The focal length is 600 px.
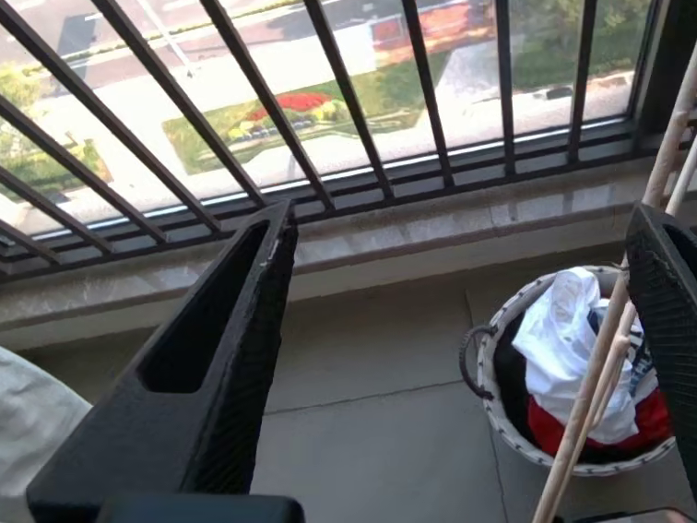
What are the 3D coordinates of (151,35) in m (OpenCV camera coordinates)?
(-0.271, -0.314, 0.857)

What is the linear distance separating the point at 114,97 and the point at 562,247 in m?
0.951

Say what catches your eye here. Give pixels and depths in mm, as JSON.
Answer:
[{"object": "laundry basket", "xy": [492, 408], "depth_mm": 1040}, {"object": "white T-shirt", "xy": [570, 343], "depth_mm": 933}]

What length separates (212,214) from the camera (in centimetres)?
131.5

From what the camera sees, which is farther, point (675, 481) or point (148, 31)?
point (675, 481)

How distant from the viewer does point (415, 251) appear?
1265 millimetres

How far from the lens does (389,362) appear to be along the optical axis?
1.429 metres

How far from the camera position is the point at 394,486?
1.334m

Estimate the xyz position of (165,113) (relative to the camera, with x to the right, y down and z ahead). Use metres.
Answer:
(-0.298, -0.243, 1.019)

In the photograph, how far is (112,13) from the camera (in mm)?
801

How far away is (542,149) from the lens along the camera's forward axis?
1.180 m

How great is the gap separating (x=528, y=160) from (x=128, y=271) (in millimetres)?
901

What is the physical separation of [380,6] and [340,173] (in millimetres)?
455

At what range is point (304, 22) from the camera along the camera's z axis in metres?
0.849

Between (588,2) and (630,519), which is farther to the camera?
(630,519)

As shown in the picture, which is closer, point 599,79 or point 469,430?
point 599,79

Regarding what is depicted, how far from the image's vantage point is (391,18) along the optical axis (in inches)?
33.37

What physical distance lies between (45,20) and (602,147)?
3.150ft
